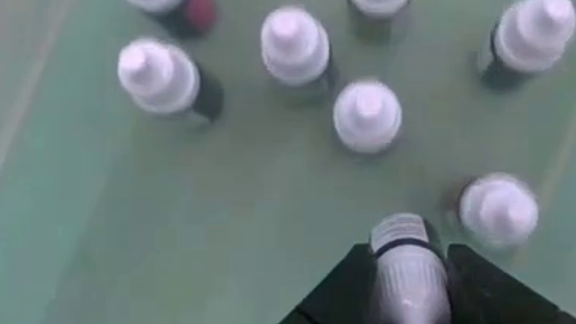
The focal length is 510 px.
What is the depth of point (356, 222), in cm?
16.5
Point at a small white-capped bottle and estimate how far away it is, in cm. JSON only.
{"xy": [365, 107], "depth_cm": 12.4}
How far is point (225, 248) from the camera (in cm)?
16.6
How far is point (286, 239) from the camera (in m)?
0.166
